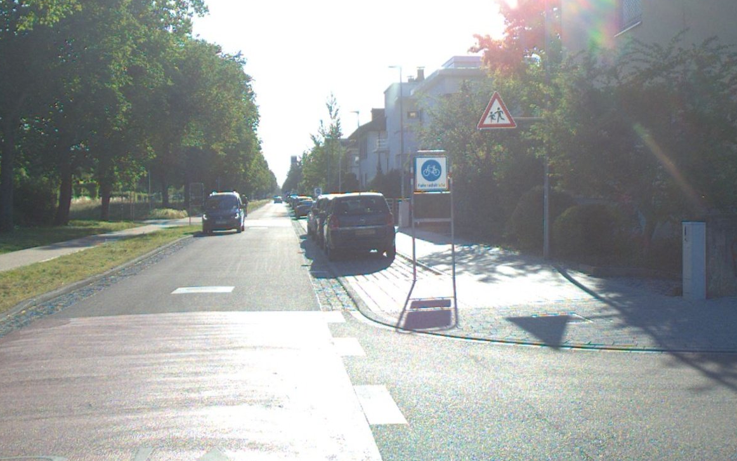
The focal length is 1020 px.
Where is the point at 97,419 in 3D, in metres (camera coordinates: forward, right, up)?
(7.22, -1.86, -1.23)

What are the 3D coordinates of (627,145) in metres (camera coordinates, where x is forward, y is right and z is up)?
(19.86, 5.10, 1.59)

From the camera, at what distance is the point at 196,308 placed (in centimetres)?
1498

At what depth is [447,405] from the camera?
24.9 ft

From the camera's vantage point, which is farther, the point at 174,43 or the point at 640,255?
the point at 174,43

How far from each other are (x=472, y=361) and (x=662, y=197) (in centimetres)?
1023

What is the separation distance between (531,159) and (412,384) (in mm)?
23937

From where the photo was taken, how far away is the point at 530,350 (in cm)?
1041

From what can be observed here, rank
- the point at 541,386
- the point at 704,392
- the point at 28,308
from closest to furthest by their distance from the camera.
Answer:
the point at 704,392
the point at 541,386
the point at 28,308

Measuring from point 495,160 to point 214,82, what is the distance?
2404 centimetres

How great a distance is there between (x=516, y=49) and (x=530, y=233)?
21825 mm

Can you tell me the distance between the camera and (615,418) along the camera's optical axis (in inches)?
271

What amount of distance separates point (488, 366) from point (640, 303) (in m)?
4.76

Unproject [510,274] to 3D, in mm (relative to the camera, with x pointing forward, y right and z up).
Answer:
(18754, 2619, -772)

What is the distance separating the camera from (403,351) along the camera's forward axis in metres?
10.4

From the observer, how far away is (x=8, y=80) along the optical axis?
115 ft

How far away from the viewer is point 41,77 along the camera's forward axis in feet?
119

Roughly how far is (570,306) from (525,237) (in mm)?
11431

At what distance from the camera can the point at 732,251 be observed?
13374 millimetres

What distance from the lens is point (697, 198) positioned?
1867 cm

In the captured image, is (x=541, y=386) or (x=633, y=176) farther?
(x=633, y=176)

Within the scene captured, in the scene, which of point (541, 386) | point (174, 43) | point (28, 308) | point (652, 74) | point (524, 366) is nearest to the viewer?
point (541, 386)

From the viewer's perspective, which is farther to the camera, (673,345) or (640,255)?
(640,255)
